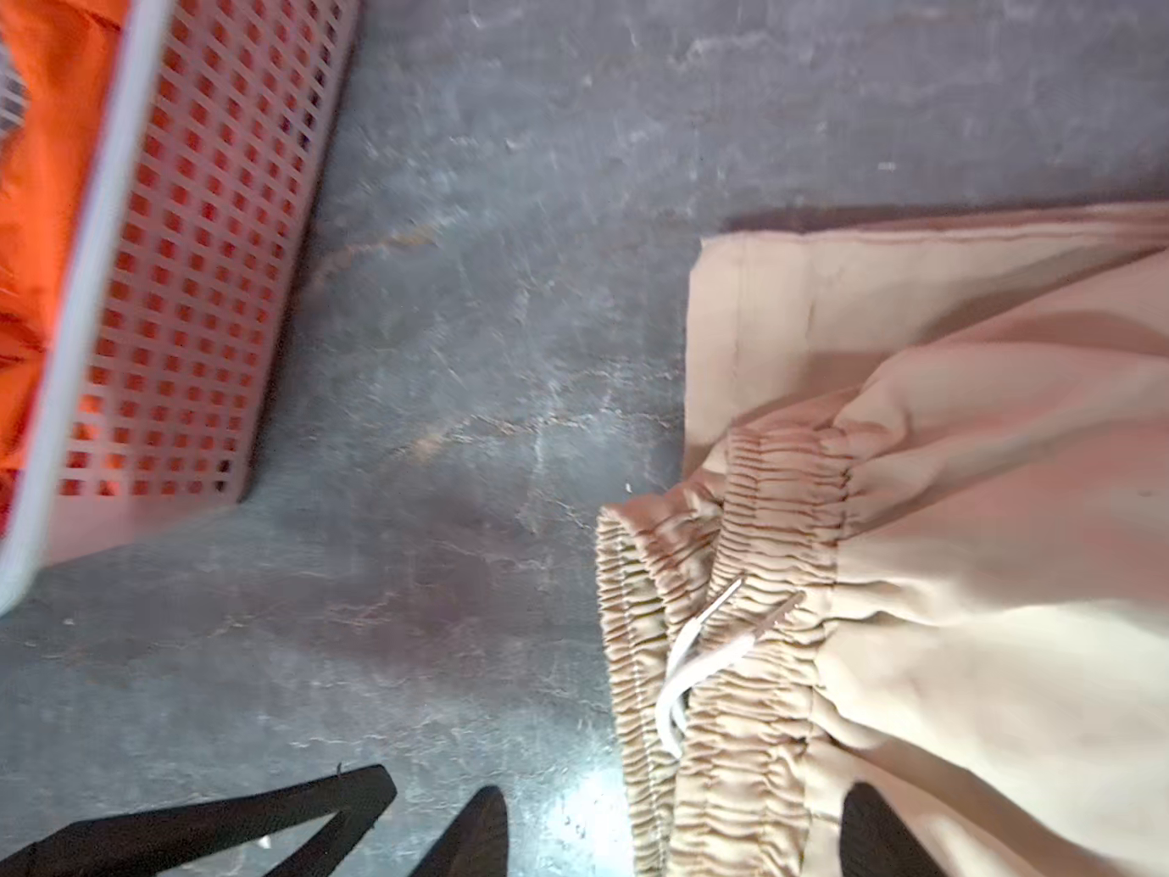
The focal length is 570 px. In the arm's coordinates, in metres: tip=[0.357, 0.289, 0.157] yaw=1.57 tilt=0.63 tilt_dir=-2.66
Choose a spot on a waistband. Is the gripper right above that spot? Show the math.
Waistband: at (730, 705)
Going straight down, the gripper lands at: (752, 690)
Gap right in the image ≈ -0.006 m
Gap up in the image ≈ -0.004 m
Image right, in the arm's axes = (cos(yaw), sin(yaw)) = (cos(1.57), sin(1.57)) = (0.001, 1.000)
Image up, in the arm's axes = (-sin(yaw), cos(yaw)) = (-1.000, 0.001)
Move = gap right × image right + gap up × image up = -0.006 × (0.001, 1.000) + (-0.004) × (-1.000, 0.001) = (0.004, -0.006) m
Target = tip + move = (0.357, 0.289) + (0.004, -0.006) = (0.361, 0.283) m
Length of the move = √(0.004² + (-0.006)²) = 0.007 m
Lined up (within 0.02 m)? 0.007 < 0.02, so yes
